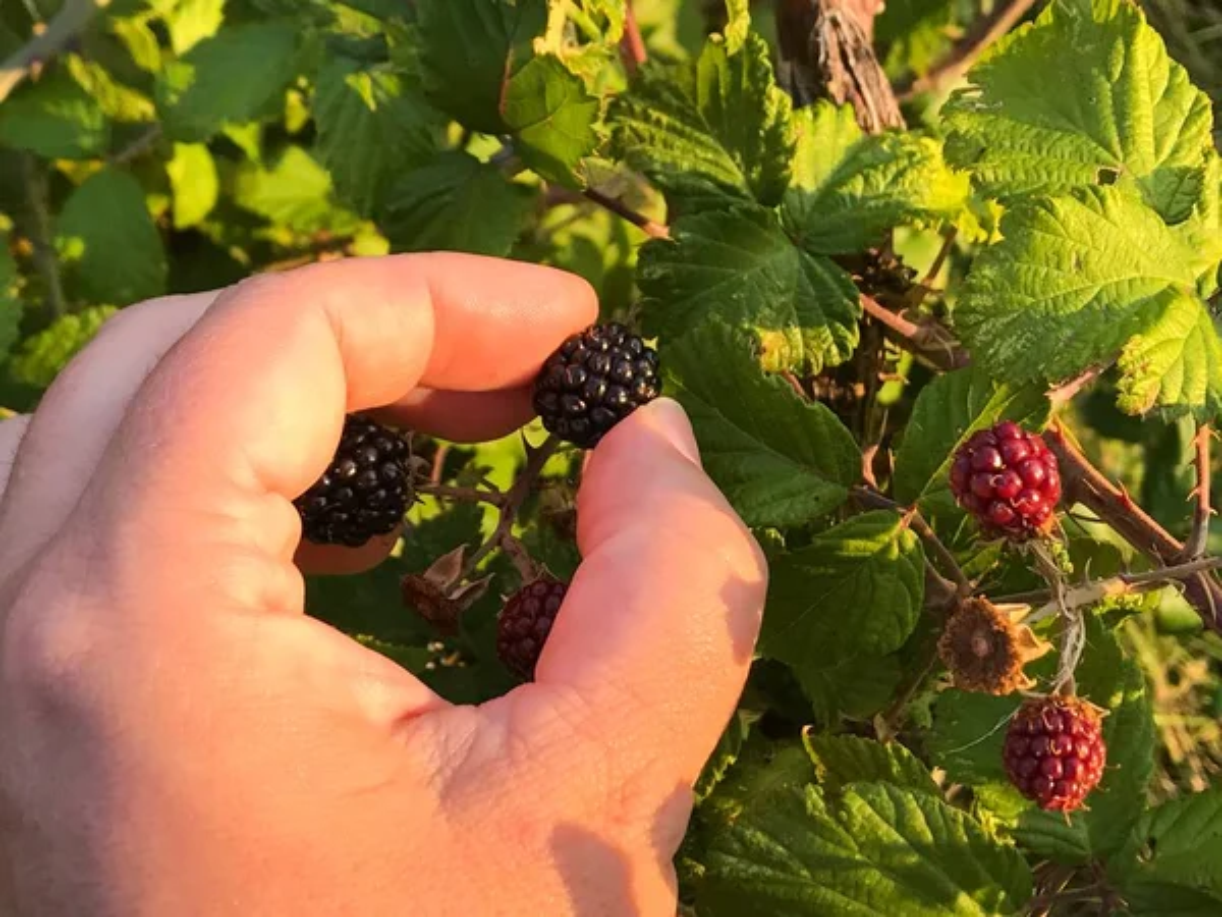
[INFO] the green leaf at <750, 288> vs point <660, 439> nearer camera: point <660, 439>
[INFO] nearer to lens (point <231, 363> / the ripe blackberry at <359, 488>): point <231, 363>
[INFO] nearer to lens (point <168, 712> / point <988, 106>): point <168, 712>
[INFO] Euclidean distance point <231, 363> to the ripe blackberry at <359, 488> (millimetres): 42
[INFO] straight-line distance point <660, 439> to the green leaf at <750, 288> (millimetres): 52
